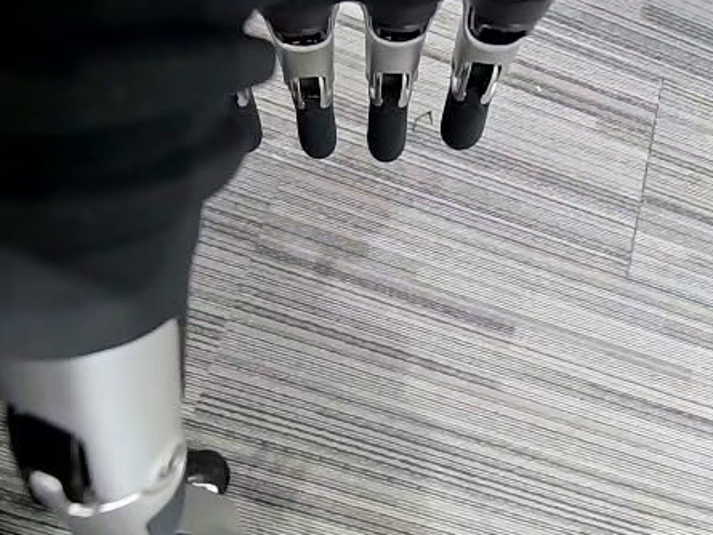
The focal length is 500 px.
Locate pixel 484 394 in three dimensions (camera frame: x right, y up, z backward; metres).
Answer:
(0.142, -0.141, -0.559)

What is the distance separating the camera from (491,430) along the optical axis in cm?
55.3

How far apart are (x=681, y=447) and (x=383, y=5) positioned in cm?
66.7

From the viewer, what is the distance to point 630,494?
1.850 ft

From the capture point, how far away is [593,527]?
0.55m

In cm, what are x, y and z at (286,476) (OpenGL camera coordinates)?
(-7.2, -21.2, -51.2)

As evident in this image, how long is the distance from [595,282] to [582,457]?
0.659 feet

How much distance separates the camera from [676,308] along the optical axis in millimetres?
618

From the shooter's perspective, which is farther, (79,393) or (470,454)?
(470,454)

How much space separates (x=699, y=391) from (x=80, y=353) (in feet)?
2.32

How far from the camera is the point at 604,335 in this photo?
1.953 ft

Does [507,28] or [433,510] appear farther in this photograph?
[433,510]

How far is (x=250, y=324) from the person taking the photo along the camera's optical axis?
21.14 inches

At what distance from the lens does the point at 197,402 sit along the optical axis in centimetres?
51.5

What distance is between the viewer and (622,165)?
0.65 metres

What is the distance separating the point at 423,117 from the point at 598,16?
0.962ft

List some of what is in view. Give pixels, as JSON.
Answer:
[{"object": "floor", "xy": [587, 391]}]

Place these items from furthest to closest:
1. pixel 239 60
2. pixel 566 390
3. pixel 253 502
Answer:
pixel 566 390 > pixel 253 502 > pixel 239 60
